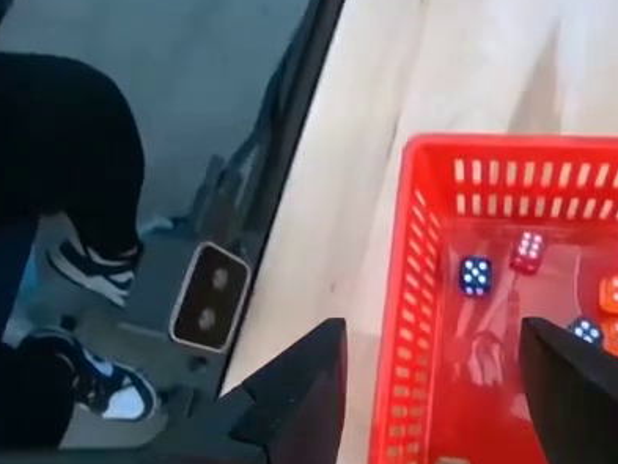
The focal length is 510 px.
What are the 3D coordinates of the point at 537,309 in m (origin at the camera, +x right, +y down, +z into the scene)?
(0.101, 0.034, 0.213)

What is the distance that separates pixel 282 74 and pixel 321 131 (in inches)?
1.83

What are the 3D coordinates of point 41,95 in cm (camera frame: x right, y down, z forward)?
(-37.5, -19.5, 80.1)

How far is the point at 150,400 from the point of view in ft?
3.590

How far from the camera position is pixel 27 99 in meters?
0.788

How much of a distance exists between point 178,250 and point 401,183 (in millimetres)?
96

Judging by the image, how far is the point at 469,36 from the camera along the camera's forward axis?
0.897 feet

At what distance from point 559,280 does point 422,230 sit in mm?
68

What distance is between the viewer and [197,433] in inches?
2.47

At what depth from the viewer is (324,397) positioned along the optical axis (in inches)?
3.25

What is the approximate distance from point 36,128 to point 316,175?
0.654 metres

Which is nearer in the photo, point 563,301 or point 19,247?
point 563,301

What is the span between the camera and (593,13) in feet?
0.837

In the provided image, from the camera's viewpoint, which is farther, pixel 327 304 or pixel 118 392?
pixel 118 392

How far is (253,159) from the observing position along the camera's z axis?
27.4 cm

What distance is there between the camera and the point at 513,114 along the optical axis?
250 millimetres

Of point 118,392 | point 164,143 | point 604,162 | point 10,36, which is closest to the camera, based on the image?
point 604,162

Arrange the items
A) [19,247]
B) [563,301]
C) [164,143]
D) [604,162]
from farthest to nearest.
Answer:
[164,143] → [19,247] → [563,301] → [604,162]

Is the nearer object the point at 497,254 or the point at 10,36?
the point at 497,254

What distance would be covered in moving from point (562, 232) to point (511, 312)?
0.145 feet

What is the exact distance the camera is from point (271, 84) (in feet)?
0.987

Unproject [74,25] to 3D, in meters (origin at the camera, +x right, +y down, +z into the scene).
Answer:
(-0.669, -0.598, 1.622)

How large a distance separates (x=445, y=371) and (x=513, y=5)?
0.666 ft
